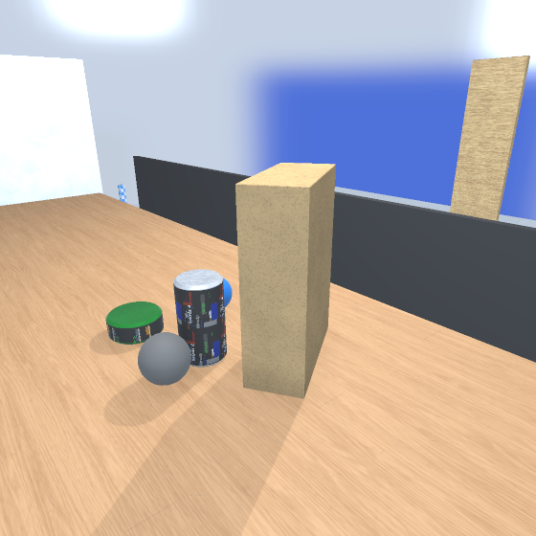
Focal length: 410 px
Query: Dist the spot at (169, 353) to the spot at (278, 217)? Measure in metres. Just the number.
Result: 0.215
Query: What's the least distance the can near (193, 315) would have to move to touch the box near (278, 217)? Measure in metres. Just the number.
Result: 0.046
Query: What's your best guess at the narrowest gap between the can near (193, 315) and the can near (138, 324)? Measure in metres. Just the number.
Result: 0.061
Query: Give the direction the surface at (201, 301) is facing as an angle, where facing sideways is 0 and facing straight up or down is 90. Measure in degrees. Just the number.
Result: 0
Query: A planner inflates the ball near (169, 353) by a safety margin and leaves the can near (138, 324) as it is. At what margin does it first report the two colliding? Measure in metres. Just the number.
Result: 0.074
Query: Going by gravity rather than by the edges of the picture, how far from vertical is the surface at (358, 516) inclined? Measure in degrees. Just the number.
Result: 90
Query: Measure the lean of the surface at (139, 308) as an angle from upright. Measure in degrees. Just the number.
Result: 90
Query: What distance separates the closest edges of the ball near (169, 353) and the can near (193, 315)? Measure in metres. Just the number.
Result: 0.004
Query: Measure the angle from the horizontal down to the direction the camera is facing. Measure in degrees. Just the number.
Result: 21
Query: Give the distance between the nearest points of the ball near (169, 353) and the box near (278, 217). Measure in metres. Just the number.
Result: 0.069
